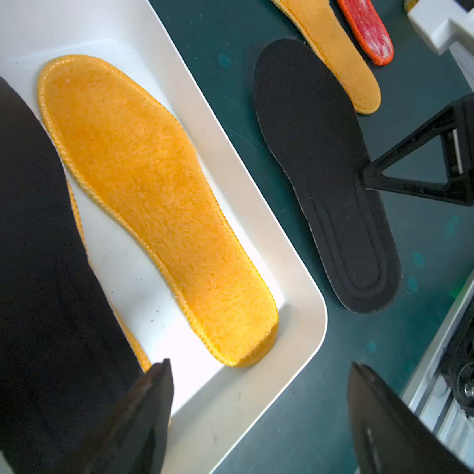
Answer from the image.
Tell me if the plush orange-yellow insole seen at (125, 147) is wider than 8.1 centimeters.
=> no
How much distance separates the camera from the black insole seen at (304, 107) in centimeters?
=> 25.5 centimeters
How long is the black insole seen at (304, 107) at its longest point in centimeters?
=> 25.9 centimeters
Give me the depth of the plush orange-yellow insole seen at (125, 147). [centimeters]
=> 17.7 centimeters
